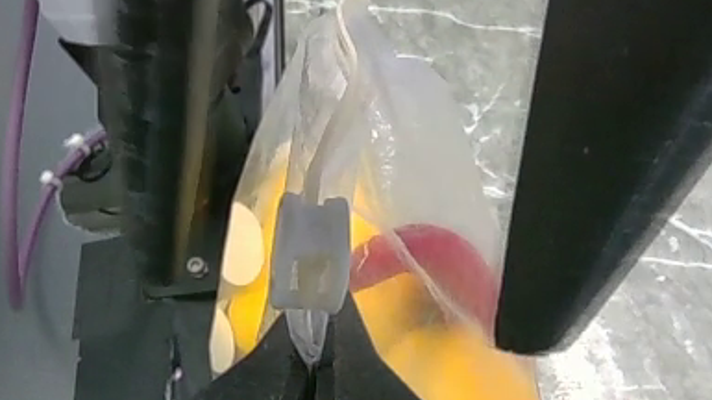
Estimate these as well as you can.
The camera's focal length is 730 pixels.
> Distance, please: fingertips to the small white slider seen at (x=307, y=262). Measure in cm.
5.2 centimeters
